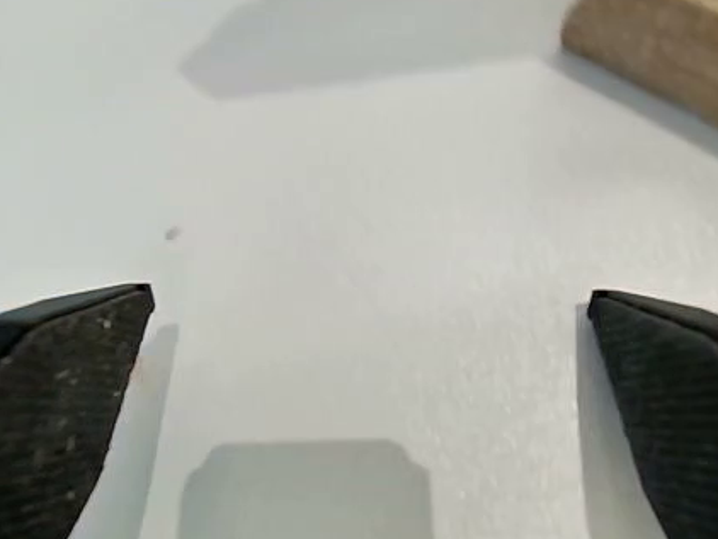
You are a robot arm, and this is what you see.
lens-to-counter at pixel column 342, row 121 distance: 12.9 centimeters
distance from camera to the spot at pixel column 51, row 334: 7.1 centimeters
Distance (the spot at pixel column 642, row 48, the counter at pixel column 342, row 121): 6.8 centimeters
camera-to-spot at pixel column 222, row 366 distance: 10.9 centimeters
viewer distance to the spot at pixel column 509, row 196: 11.2 centimeters
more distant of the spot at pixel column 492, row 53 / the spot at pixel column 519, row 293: the spot at pixel column 492, row 53
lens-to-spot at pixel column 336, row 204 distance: 11.9 centimeters
